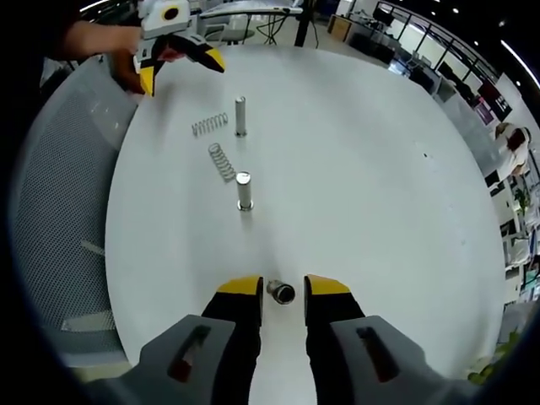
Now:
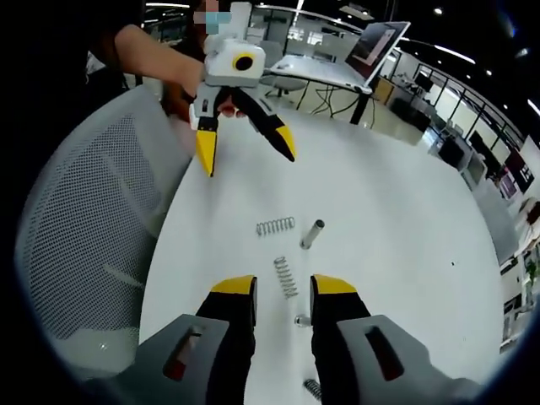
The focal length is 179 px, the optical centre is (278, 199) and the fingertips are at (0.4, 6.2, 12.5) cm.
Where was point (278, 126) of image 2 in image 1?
[207, 50]
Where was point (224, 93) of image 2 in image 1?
[161, 41]
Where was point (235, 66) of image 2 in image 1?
[164, 17]
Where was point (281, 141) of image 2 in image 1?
[211, 60]
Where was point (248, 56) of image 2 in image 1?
[173, 7]
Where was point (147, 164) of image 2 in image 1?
[96, 126]
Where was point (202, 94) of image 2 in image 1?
[141, 47]
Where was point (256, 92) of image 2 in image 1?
[187, 32]
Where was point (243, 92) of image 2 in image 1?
[176, 36]
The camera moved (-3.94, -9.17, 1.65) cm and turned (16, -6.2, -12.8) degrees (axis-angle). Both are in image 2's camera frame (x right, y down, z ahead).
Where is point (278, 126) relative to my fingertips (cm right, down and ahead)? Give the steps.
Match in image 1: (207, 50)
Lens distortion: too large to triangulate
Depth by eye ≈ 21.5 cm
Right of the camera ≈ 0.0 cm
Down from the camera ≈ -9.3 cm
Offset = (right, down, depth) - fingertips = (0.0, -9.3, 21.5) - (0.4, 6.2, 12.5) = (-0.4, -15.5, 9.0) cm
Between the fingers? no
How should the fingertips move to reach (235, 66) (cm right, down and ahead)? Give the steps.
Match in image 1: (164, 17)
Lens distortion: too large to triangulate
Depth by eye ≈ 16.5 cm
Right of the camera ≈ -5.0 cm
Down from the camera ≈ -15.9 cm
Offset = (right, down, depth) - fingertips = (-5.0, -15.9, 16.5) - (0.4, 6.2, 12.5) = (-5.4, -22.1, 4.0) cm
Between the fingers? no
